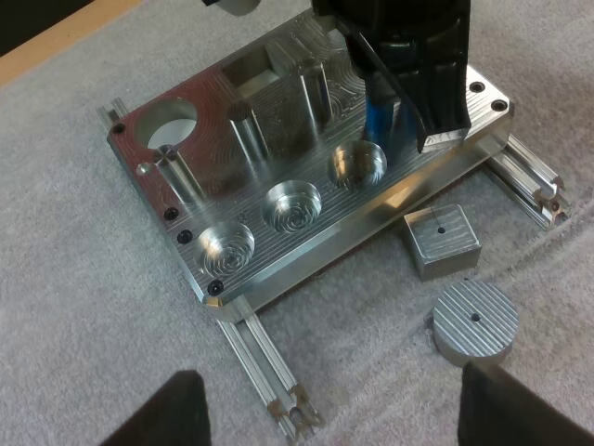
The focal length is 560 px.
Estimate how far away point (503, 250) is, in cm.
39.3
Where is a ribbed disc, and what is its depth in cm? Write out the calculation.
Pixel: (475, 318)
Edge pixels: (433, 325), (517, 321)
Apparent span = √((517 − 433)² + (325 − 321)²) = 84 px
Real span ≈ 4.9 cm
Distance = focal length × real span ÷ apparent span = 560 × 4.9 ÷ 84 = 32.7 cm
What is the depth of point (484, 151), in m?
0.395
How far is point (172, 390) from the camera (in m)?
0.092
